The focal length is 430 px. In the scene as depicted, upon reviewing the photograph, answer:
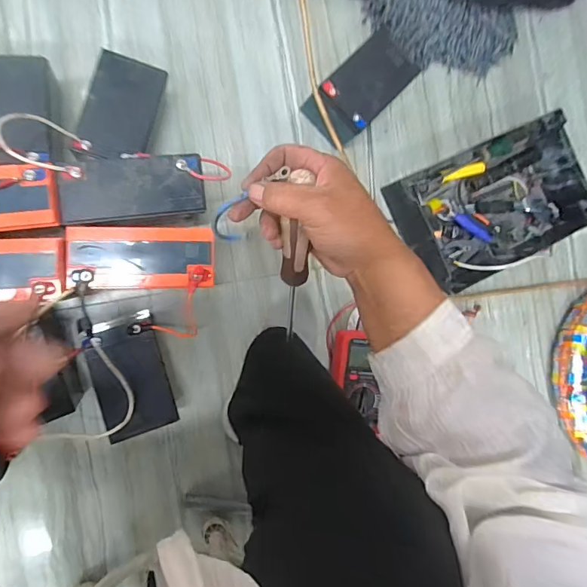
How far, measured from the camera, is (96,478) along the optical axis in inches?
26.70

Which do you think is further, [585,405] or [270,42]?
[585,405]

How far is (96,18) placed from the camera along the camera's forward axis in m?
0.649

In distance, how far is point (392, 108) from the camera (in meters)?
0.823

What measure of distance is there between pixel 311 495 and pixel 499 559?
0.333 m

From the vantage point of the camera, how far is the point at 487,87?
2.925 ft

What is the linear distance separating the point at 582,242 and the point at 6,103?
41.51 inches

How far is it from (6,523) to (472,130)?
1.063m

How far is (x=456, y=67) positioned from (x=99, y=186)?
0.718 meters

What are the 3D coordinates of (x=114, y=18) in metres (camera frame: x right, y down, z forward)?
(-0.307, -0.467, 0.658)

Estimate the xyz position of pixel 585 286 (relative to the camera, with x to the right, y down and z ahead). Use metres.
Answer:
(0.553, -0.022, 0.954)

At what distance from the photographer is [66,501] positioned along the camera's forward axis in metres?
0.662

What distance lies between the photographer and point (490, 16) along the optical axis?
2.752 ft

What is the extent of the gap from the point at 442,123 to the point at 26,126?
738 mm

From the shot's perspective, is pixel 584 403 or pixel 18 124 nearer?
pixel 18 124

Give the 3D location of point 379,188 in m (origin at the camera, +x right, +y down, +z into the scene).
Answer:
(0.146, -0.199, 0.820)

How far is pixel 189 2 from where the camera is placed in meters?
0.693

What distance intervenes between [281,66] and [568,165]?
0.551 m

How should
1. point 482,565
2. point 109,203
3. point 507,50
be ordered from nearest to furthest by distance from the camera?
point 482,565, point 109,203, point 507,50

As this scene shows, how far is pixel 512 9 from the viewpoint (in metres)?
0.879

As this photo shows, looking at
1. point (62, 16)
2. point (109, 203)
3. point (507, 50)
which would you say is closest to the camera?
point (109, 203)

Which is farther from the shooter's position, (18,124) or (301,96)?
(301,96)

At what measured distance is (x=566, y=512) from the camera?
12.30 inches
